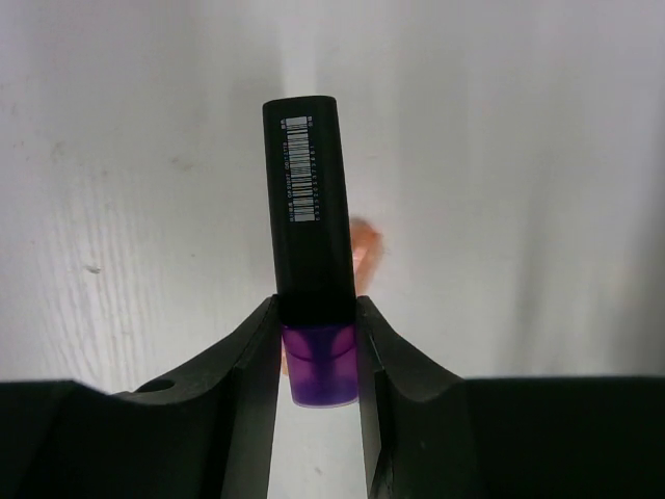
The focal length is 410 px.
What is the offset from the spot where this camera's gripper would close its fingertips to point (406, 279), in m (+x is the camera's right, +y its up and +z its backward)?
(0.041, 0.006, -0.057)

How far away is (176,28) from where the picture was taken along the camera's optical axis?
162 mm

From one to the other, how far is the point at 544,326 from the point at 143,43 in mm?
238

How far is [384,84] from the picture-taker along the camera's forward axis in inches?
7.07

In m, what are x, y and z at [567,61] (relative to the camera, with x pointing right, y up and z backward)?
(0.108, 0.088, -0.188)

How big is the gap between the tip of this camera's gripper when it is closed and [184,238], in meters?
0.076

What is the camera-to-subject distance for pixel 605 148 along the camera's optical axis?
202 millimetres

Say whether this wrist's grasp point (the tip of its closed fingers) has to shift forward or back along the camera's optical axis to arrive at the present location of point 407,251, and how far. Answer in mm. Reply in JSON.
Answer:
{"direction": "forward", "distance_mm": 53}

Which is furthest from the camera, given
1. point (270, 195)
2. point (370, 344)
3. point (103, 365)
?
point (103, 365)

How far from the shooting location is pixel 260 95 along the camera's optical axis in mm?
173

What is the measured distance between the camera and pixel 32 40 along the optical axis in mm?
156

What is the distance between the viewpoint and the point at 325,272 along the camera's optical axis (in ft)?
0.425

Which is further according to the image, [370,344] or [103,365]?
[103,365]

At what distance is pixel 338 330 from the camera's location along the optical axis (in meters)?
0.129

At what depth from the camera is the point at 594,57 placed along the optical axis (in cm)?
19.0

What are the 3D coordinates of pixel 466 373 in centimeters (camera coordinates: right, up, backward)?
(7.3, -6.7, -22.6)

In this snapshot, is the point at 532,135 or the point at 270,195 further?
the point at 532,135

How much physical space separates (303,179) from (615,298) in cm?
20.0

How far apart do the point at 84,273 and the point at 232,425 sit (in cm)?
15.0

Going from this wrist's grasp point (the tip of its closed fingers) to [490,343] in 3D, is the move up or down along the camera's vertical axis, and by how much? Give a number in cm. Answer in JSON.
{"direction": "down", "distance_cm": 3.0}

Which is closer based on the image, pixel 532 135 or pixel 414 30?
pixel 414 30

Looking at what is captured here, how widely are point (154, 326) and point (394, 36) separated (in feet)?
0.557

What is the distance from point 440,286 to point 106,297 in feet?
0.524

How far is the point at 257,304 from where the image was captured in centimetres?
19.7

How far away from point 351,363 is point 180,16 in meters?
0.148

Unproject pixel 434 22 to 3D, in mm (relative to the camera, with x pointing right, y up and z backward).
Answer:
(43, 99, -176)

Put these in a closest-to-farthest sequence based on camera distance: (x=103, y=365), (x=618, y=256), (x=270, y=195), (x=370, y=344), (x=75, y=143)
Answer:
(x=370, y=344)
(x=270, y=195)
(x=75, y=143)
(x=103, y=365)
(x=618, y=256)
